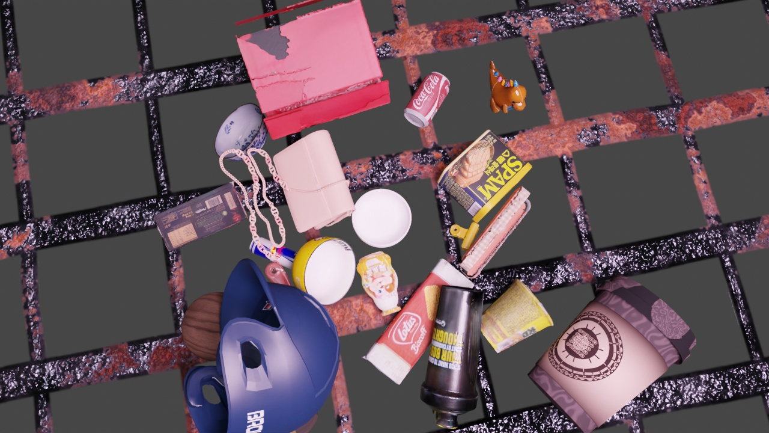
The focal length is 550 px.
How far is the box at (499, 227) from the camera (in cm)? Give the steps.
Opposite edges: (529, 191), (464, 273)
Real size parallel to the image plane ≈ 18.7 cm
Apparent size = √((529 − 464)² + (273 − 191)²) = 105 px
Distance from the camera = focal length × real size / apparent size = 550 × 18.7 / 105 = 98.0 cm
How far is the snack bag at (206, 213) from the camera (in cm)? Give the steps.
Opposite edges: (160, 235), (240, 199)
Real size parallel to the image plane ≈ 15.7 cm
Apparent size = √((240 − 160)² + (235 − 199)²) = 88 px
Distance from the camera = focal length × real size / apparent size = 550 × 15.7 / 88 = 98.1 cm
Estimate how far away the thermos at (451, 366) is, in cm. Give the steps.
Opposite edges: (456, 286), (448, 428)
Real size parallel to the image plane ≈ 23.7 cm
Apparent size = √((456 − 448)² + (428 − 286)²) = 142 px
Distance from the camera = focal length × real size / apparent size = 550 × 23.7 / 142 = 91.8 cm
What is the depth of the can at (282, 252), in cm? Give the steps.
Opposite edges: (250, 242), (293, 260)
Real size parallel to the image plane ≈ 8.3 cm
Apparent size = √((293 − 250)² + (260 − 242)²) = 47 px
Distance from the camera = focal length × real size / apparent size = 550 × 8.3 / 47 = 97.1 cm
